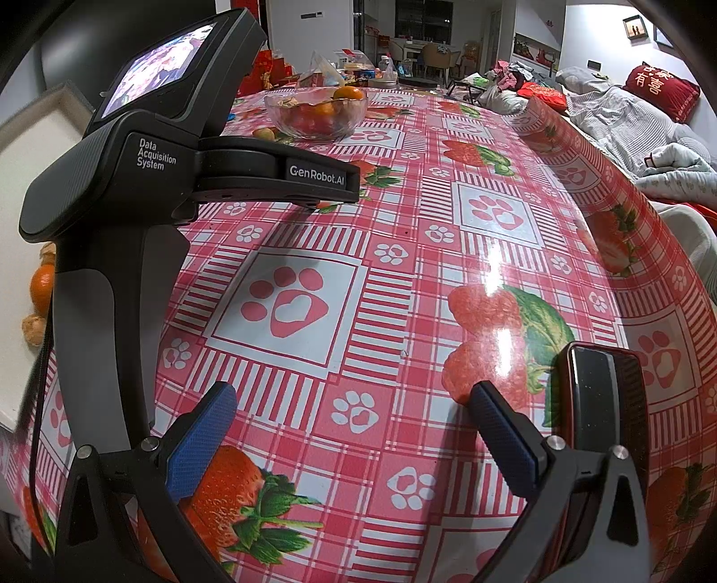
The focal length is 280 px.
From the camera, how far is pixel x=465, y=273? A rough figure will do.
Answer:
About 6 inches
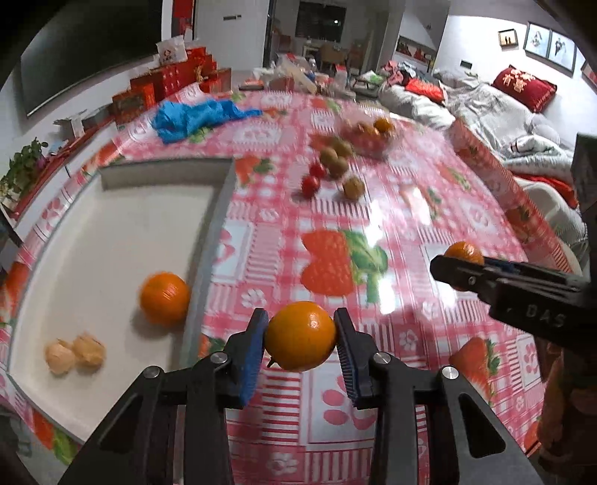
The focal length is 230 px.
From the camera, how far is pixel x=374, y=90? A rough figure will do.
Answer:
About 73 inches
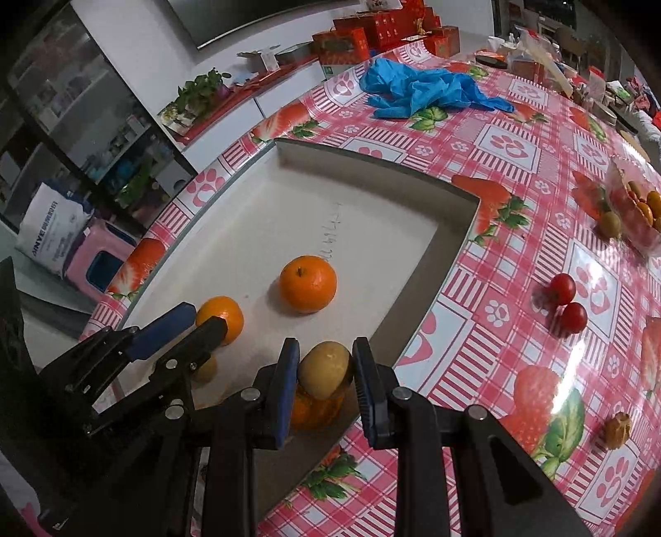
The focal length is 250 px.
From the camera, how far is pixel x=297, y=279? A rough figure will do.
Answer:
About 6 inches
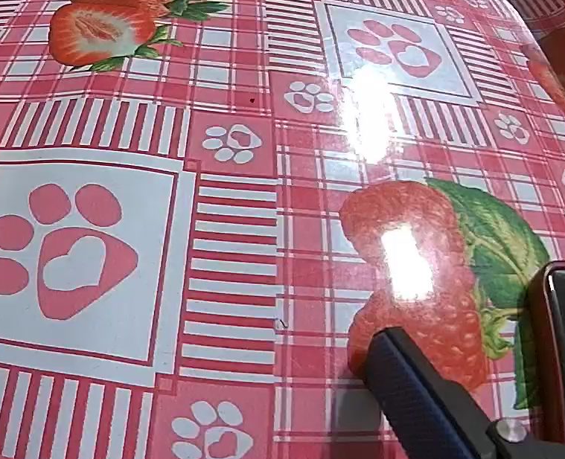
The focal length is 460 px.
From the camera, how far is pixel x=78, y=205? A rough figure will do.
Answer:
About 5 inches
